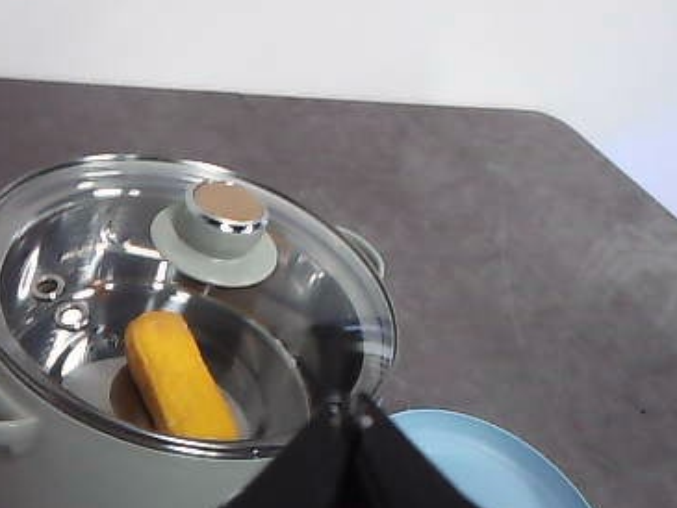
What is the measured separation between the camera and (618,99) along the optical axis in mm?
1345

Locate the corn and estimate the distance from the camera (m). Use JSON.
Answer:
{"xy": [178, 377], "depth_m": 0.487}

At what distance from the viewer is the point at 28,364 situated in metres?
0.392

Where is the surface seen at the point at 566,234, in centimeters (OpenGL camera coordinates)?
(26.4, 2.3, -96.9)

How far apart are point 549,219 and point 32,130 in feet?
1.877

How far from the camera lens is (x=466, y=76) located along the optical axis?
1.148 metres

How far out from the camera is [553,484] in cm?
62.0

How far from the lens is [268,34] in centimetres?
95.8

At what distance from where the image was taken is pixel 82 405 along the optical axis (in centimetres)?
38.2

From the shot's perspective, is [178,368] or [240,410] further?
[240,410]

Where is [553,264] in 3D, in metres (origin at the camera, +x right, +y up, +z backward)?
(0.232, -0.011, -0.905)

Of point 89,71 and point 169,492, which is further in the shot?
point 89,71

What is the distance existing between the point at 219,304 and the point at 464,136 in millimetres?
628

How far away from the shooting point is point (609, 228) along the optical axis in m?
1.022

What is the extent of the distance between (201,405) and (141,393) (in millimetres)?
47

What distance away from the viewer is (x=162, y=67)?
0.922 meters

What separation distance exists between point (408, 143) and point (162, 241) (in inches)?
23.84

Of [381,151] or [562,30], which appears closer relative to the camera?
[381,151]
